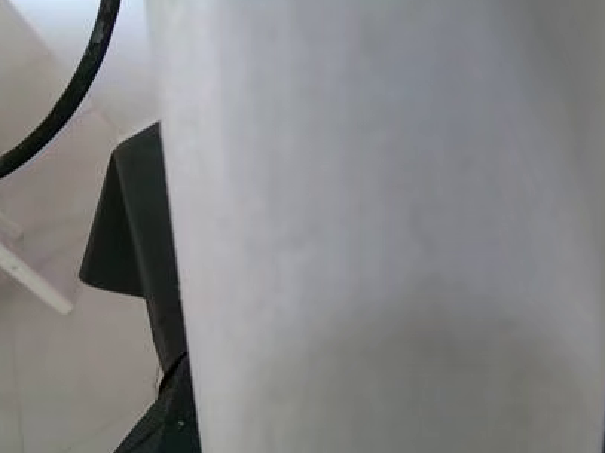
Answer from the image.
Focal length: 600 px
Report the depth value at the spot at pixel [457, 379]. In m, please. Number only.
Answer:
0.049
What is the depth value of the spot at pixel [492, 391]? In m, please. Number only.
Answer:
0.049
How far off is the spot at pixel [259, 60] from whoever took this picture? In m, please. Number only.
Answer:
0.048
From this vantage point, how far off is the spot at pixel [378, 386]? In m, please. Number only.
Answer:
0.049
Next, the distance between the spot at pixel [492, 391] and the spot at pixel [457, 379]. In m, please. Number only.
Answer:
0.003
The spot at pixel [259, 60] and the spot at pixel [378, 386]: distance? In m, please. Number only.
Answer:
0.028
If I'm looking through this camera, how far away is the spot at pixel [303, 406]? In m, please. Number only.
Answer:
0.050
